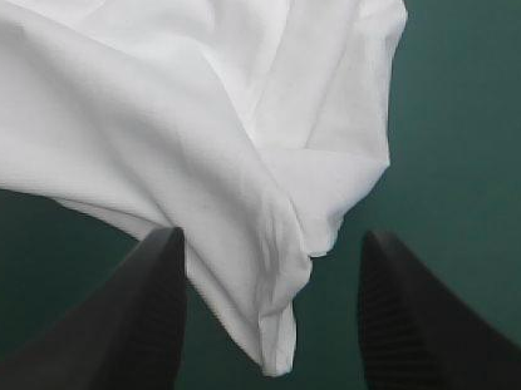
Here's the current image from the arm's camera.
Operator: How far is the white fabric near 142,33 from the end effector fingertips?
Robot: approx. 9.0 inches
